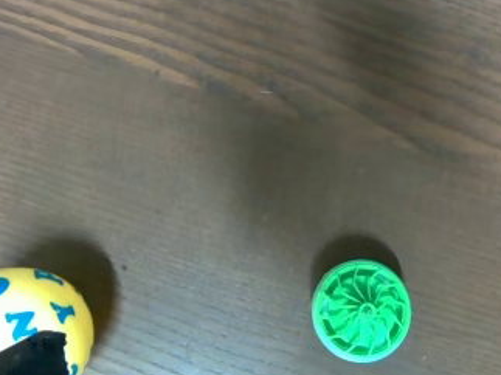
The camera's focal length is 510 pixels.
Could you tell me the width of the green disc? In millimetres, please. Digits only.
50

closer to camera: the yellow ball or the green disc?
yellow ball

